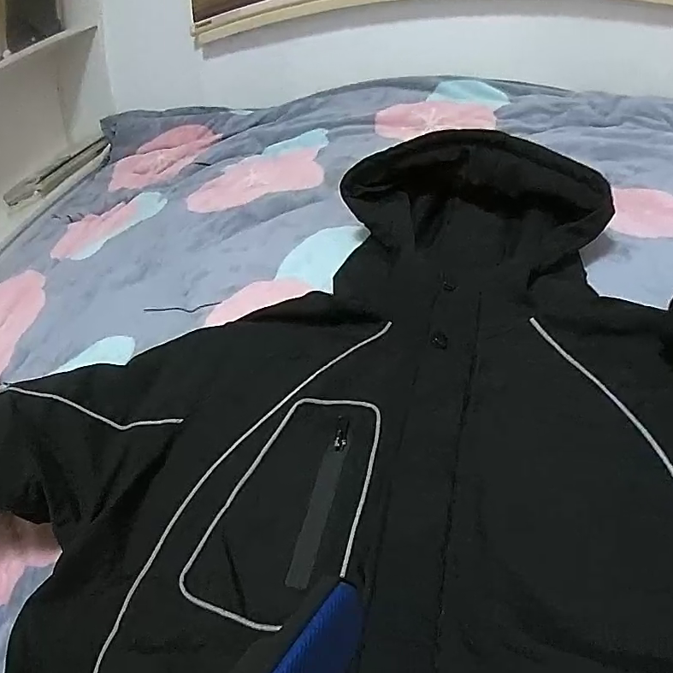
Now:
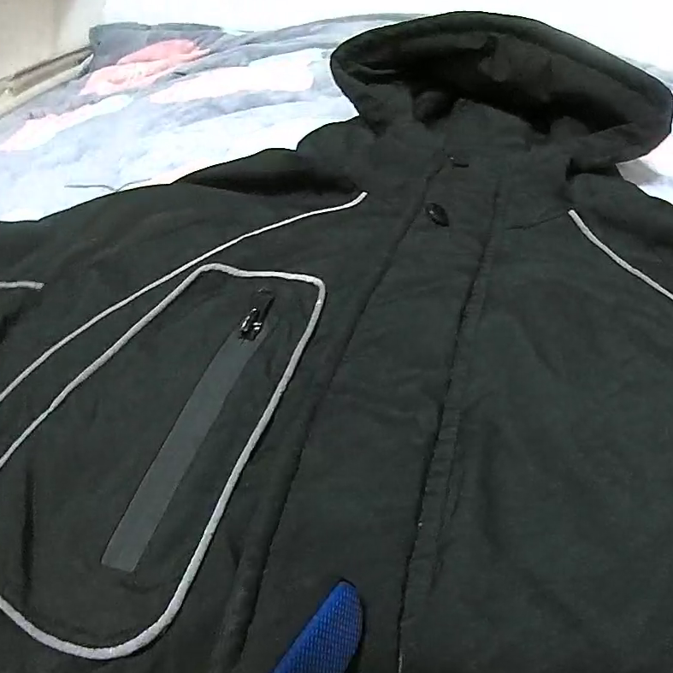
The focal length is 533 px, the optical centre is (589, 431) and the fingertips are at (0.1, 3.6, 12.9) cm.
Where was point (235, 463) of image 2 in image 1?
[350, 526]
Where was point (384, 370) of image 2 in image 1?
[420, 459]
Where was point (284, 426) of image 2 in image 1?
[373, 503]
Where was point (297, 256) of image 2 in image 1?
[355, 384]
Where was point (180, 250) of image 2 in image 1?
[272, 380]
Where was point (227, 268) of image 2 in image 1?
[314, 400]
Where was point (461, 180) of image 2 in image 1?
[453, 302]
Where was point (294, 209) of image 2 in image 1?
[343, 340]
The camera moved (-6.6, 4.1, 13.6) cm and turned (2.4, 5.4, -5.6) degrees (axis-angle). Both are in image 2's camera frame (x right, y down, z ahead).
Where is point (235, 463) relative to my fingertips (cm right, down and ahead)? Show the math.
Match in image 1: (350, 526)
Lens distortion: too large to triangulate
Estimated depth ~ 13.1 cm
Right of the camera ~ -10.4 cm
Down from the camera ~ 0.9 cm
From the fingertips = (right, down, depth) - fingertips = (-10.4, 0.9, 13.1) - (0.1, 3.6, 12.9) = (-10.5, -2.7, 0.2) cm
Would the fingertips close on that exact spot? no
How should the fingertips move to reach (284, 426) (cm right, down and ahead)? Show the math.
Match in image 1: (373, 503)
Lens distortion: too large to triangulate
Estimated depth ~ 14.5 cm
Right of the camera ~ -9.4 cm
Down from the camera ~ -0.2 cm
From the fingertips = (right, down, depth) - fingertips = (-9.4, -0.2, 14.5) - (0.1, 3.6, 12.9) = (-9.5, -3.8, 1.6) cm
Would the fingertips close on that exact spot? no
